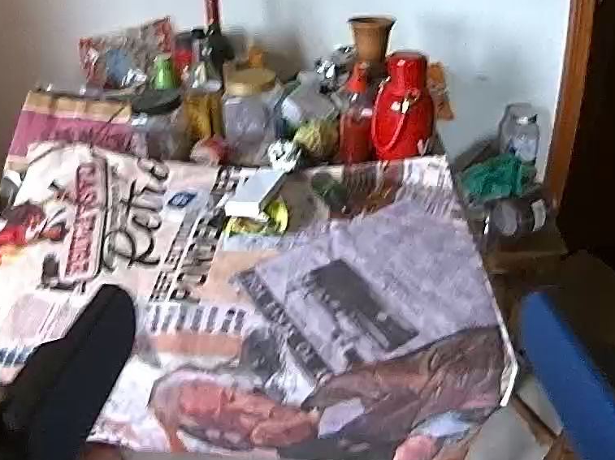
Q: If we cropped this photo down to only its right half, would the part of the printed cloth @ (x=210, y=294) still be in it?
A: no
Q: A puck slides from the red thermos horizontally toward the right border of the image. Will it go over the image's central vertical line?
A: no
